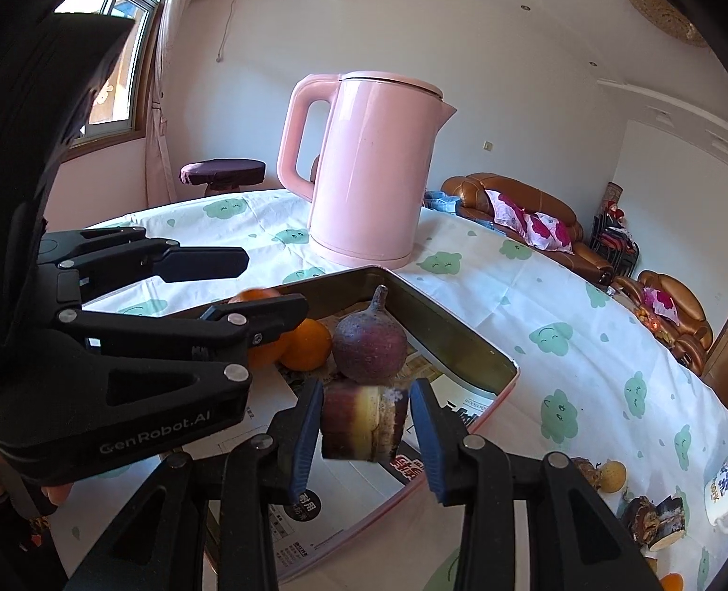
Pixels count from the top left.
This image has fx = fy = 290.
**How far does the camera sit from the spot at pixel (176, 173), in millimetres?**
~1886 mm.

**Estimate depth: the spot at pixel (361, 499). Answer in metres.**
~0.121 m.

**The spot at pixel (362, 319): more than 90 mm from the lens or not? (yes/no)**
Yes.

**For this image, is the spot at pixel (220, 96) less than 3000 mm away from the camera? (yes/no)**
Yes.

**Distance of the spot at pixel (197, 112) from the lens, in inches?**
~66.0 in.

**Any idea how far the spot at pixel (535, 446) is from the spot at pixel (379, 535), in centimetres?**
~13.0 cm.

